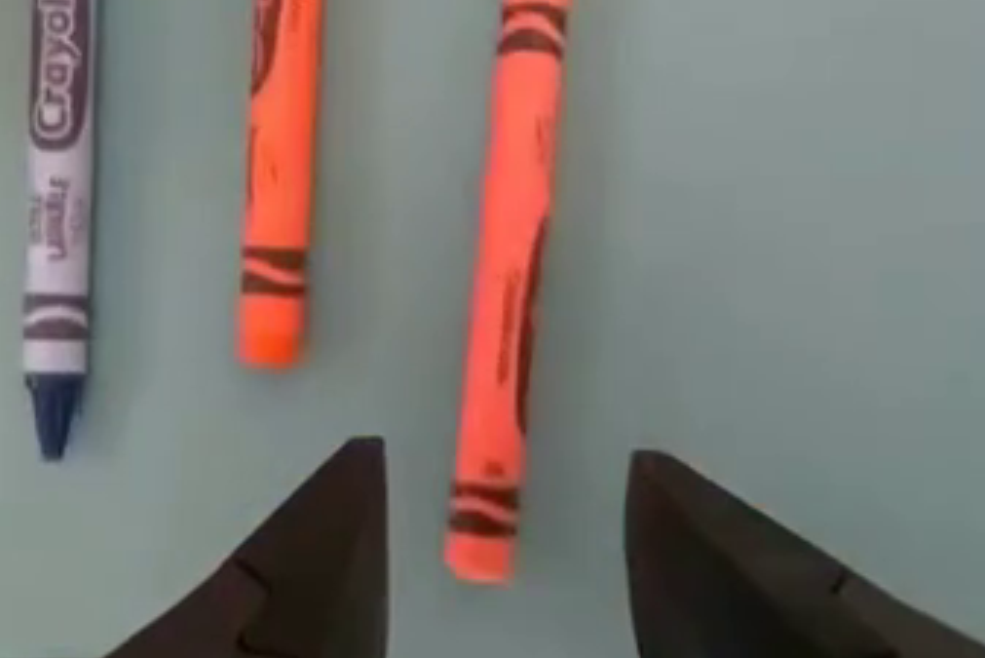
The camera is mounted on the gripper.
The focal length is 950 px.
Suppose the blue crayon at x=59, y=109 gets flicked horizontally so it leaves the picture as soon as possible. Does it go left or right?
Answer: left
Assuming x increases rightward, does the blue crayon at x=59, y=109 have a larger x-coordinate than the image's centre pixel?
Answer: no
